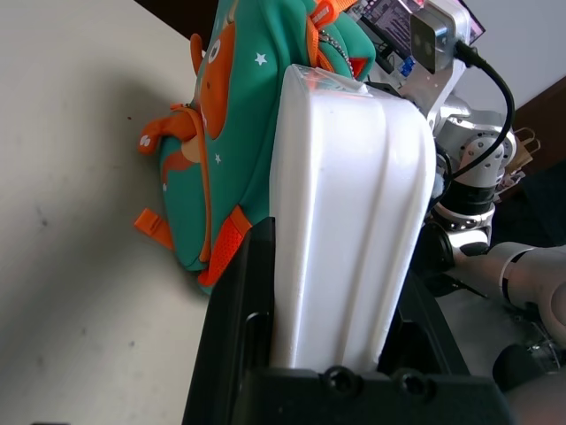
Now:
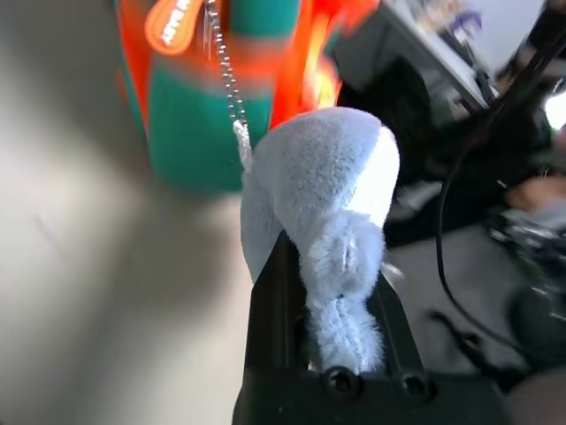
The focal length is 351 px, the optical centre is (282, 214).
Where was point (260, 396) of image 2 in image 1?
on the gripper
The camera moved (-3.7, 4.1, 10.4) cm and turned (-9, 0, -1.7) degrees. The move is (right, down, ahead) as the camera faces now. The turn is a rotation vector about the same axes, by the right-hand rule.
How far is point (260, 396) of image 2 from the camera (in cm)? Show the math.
Match in image 1: it moves with the camera, so can't triangulate
Depth ≈ 6.1 cm
